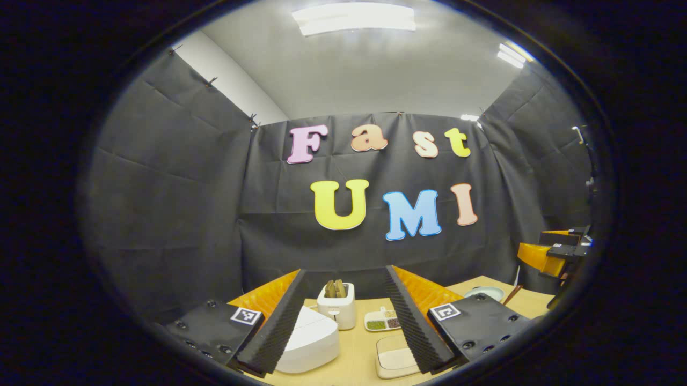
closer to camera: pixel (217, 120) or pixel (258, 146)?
Pixel (217, 120).
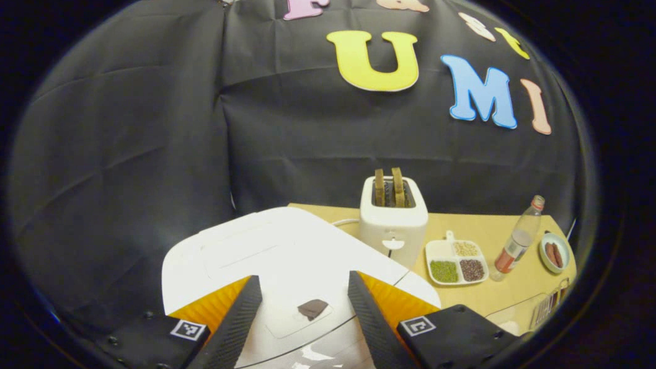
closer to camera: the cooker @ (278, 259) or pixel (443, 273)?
The cooker @ (278, 259).
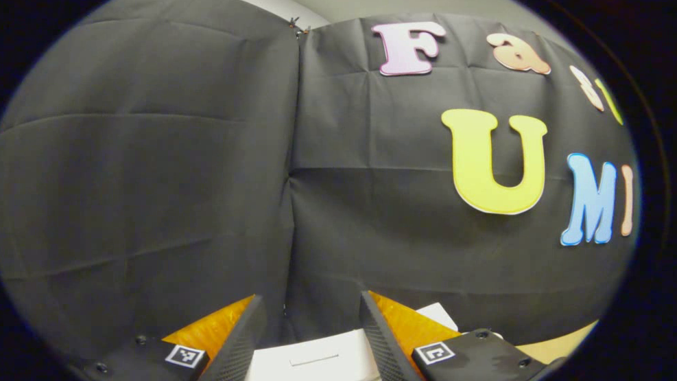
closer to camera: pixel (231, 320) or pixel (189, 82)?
Pixel (231, 320).
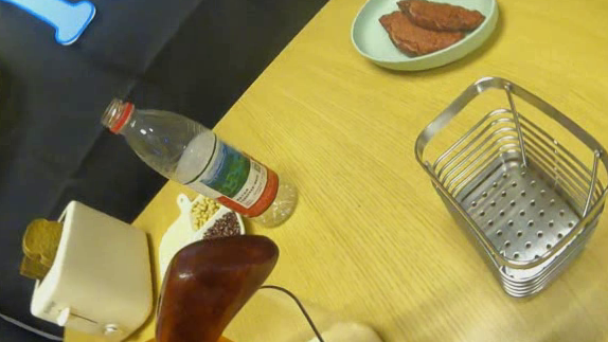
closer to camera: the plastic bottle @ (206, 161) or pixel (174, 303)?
Pixel (174, 303).
